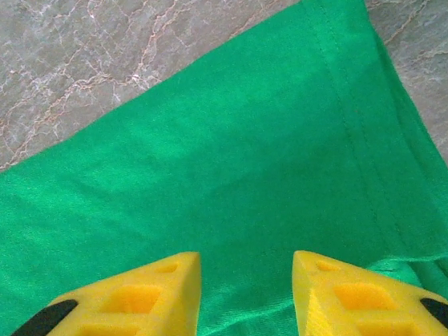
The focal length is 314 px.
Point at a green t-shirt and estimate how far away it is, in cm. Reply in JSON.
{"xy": [250, 160], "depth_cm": 13.7}
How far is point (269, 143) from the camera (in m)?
0.136
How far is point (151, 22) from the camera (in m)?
0.152
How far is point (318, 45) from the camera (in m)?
0.132
